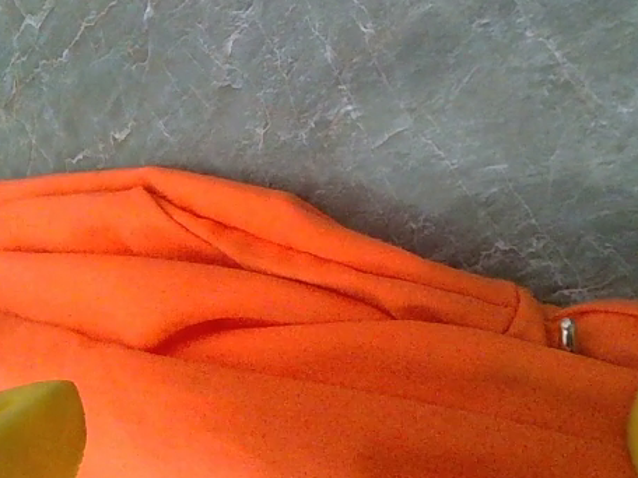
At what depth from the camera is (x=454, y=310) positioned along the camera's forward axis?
11.2 cm

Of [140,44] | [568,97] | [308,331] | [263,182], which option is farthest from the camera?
[140,44]

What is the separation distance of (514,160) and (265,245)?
0.209 ft

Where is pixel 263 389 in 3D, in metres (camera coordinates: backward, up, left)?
(-0.123, -0.033, 0.012)

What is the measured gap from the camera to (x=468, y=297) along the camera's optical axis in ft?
0.36

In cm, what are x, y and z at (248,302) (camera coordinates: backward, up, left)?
(-13.6, -1.5, 1.7)

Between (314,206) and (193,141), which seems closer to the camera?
(314,206)

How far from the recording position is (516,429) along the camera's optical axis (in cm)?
9.7

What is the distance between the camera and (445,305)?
113mm

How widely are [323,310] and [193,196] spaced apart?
2.03 inches

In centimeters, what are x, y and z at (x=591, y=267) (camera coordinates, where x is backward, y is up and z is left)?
(-10.4, -0.6, -5.3)

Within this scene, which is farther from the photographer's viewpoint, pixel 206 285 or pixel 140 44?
pixel 140 44

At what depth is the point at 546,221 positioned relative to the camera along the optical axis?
107 millimetres

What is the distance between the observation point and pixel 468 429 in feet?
0.33

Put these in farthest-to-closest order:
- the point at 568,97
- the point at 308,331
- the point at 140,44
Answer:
the point at 140,44 > the point at 308,331 > the point at 568,97

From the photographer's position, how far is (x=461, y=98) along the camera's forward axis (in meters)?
0.11

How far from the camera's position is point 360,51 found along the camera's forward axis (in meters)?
0.12

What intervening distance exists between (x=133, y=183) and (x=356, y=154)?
3.03 inches

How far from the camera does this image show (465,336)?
106 mm

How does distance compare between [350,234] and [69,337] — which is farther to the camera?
[69,337]

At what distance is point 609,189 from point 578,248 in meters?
0.01

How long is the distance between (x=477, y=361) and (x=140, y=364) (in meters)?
0.09

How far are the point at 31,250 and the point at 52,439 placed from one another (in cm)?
12.9
